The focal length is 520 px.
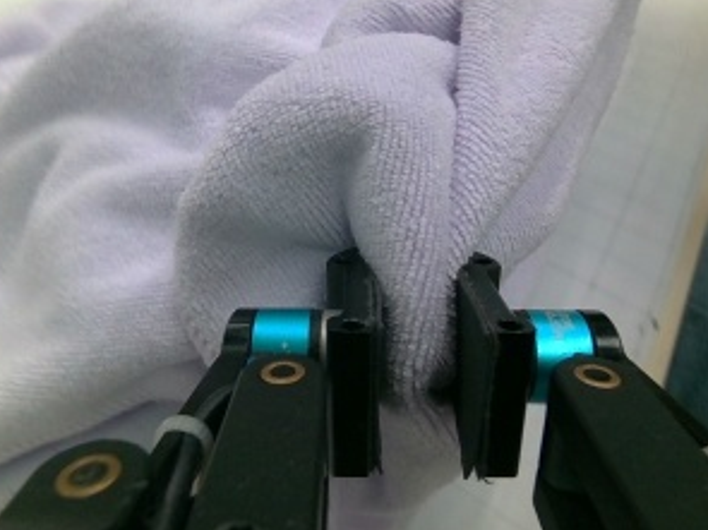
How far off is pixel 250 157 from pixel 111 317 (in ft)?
0.26

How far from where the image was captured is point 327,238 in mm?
108

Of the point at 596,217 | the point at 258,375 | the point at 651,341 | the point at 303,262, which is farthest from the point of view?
the point at 596,217

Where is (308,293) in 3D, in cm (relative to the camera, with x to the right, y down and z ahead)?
(-1.0, 0.7, 11.9)

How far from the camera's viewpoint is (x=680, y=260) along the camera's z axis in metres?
0.21

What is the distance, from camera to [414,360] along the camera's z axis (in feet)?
0.31

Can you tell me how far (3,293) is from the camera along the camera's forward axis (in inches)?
6.82

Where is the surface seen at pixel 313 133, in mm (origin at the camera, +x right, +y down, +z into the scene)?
(-7, -23, 92)

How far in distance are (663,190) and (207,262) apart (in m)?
0.22

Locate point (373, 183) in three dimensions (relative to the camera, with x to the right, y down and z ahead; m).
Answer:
(0.003, -0.014, 0.093)

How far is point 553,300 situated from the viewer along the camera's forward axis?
0.20 metres

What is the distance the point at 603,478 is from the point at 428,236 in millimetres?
48

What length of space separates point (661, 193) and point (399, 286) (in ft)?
0.65

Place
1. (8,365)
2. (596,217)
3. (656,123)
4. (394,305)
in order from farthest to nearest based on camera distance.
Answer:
(656,123) → (596,217) → (8,365) → (394,305)

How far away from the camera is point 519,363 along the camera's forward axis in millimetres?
77

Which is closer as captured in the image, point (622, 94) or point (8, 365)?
point (8, 365)

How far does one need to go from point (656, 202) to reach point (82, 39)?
0.24 m

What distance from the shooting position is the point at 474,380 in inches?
3.31

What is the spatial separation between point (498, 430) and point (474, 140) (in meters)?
0.05

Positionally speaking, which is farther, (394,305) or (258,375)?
(394,305)

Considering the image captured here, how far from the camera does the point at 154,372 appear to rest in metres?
0.15

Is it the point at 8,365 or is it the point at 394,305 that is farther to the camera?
the point at 8,365

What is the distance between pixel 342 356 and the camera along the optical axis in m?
0.08
